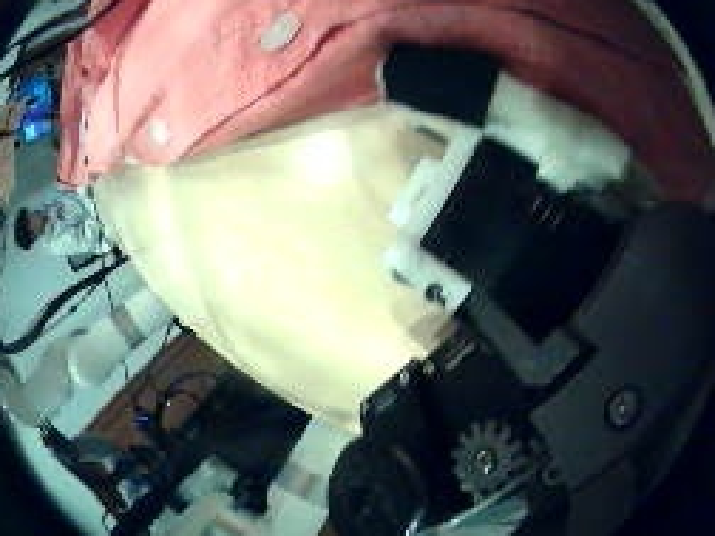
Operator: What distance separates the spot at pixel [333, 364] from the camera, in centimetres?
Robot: Somewhere near 15.7 cm.
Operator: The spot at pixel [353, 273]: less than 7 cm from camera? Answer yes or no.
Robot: No
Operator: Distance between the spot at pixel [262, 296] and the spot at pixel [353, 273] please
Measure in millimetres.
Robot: The distance is about 78 mm.
